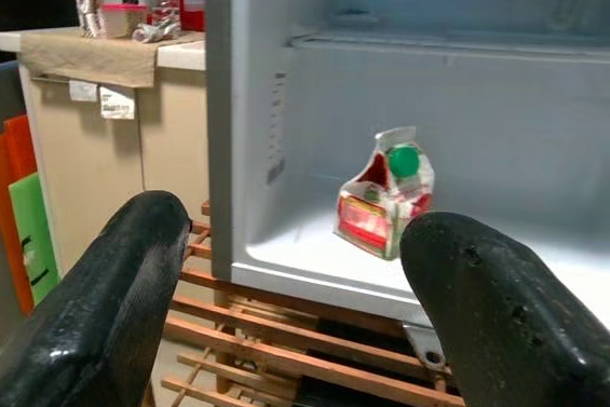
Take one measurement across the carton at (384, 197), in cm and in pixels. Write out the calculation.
Actual span ≈ 11.2 cm
Edges: (355, 244), (418, 145)
Apparent span = √((418 − 355)² + (244 − 145)²) = 117 px
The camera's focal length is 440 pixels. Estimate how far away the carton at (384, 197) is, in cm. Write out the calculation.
Distance = focal length × actual span / apparent span = 440 × 11.2 / 117 = 42.1 cm
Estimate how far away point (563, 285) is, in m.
0.067
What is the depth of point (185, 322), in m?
0.386
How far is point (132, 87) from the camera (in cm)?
86.0
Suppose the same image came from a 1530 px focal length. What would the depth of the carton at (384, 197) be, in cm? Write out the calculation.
Distance = focal length × actual span / apparent span = 1530 × 11.2 / 117 = 146.5 cm
